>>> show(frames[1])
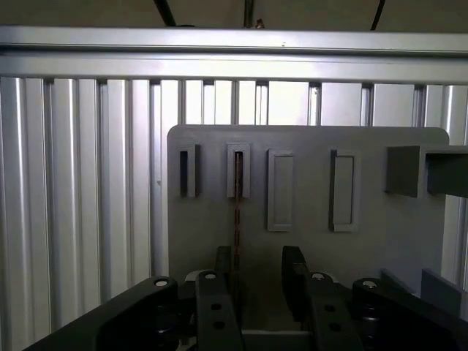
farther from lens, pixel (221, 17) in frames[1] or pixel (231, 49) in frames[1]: Pixel (221, 17) in frames[1]
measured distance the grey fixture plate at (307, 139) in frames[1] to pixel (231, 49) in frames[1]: 8.6 cm
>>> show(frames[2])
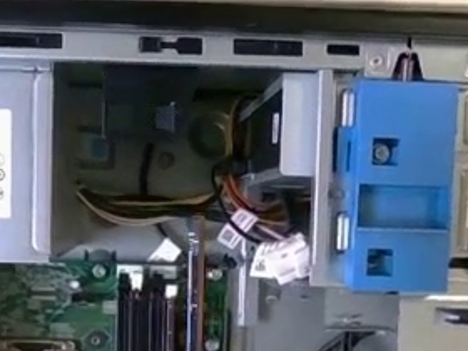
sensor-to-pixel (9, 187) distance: 25.8 cm
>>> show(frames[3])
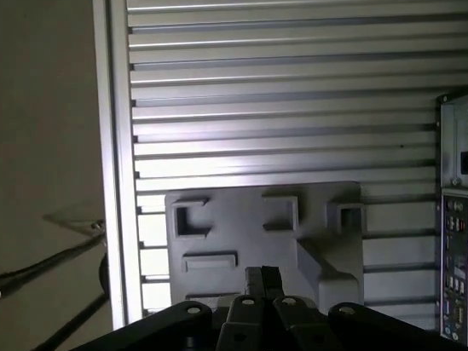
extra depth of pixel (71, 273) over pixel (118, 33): 81.4 cm
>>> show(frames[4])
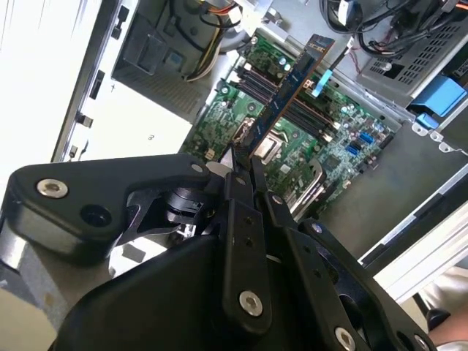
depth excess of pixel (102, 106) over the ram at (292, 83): 10.4 cm
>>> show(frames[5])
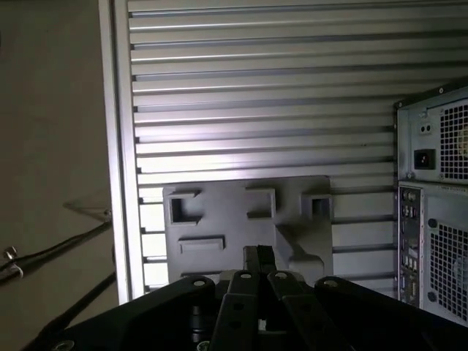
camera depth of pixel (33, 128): 118.2 cm
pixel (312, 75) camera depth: 37.0 cm
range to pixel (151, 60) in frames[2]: 26.0 cm
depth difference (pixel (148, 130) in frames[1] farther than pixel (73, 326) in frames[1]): 13.4 cm
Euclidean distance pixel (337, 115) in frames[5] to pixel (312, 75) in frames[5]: 6.0 cm
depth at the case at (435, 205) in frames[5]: 30.5 cm
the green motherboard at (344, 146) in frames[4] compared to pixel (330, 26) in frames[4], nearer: Pixel (330, 26) in frames[4]
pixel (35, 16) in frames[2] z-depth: 25.1 cm
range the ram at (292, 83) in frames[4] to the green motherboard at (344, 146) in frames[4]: 29.6 cm
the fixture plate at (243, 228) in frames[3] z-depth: 37.0 cm
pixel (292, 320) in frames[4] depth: 7.2 cm
